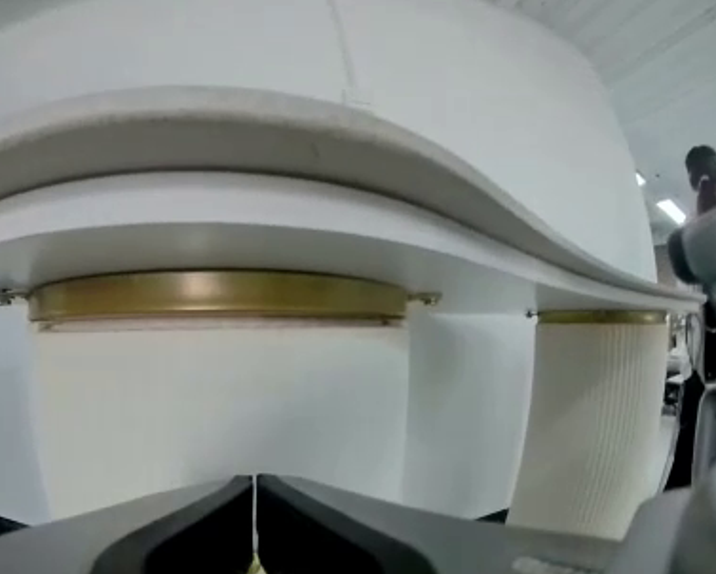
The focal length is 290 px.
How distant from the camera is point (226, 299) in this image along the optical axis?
123 mm

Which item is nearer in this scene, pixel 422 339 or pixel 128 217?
pixel 128 217

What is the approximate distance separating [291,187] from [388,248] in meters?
0.057

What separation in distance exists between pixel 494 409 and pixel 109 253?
996 mm

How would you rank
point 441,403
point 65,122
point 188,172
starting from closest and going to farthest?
point 65,122, point 188,172, point 441,403

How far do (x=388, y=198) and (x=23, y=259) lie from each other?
6.03 inches

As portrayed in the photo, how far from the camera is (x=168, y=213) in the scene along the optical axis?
0.268ft

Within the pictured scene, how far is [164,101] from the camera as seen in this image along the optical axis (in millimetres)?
50

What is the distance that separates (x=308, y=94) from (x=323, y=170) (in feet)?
2.999

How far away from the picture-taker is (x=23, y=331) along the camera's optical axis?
1.313ft

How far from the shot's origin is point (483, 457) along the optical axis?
812 mm

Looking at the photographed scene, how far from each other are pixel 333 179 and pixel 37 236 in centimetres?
10.7

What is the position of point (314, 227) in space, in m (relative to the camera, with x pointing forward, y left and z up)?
(0.088, 0.013, 0.018)

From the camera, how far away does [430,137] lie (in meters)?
0.939

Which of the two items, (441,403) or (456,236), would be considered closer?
(456,236)

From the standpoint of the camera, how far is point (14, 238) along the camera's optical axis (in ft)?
0.187

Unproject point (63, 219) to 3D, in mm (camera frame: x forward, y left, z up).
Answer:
(64, 95, 29)

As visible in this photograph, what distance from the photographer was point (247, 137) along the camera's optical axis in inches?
2.56

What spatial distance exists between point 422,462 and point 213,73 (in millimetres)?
1276

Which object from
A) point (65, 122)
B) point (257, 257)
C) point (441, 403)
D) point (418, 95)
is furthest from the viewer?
point (418, 95)

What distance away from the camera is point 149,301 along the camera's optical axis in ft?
0.346

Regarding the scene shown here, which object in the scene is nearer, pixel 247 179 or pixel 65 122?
pixel 65 122

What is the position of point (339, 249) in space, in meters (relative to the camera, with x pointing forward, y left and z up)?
(0.124, 0.008, 0.016)
